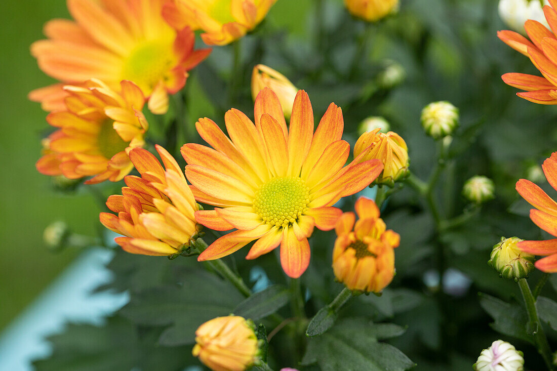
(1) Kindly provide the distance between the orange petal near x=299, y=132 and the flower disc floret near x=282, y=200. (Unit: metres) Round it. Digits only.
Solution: 0.02
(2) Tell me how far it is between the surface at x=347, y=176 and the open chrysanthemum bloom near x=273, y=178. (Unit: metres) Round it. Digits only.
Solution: 0.03
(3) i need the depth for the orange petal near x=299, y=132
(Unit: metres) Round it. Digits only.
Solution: 0.22
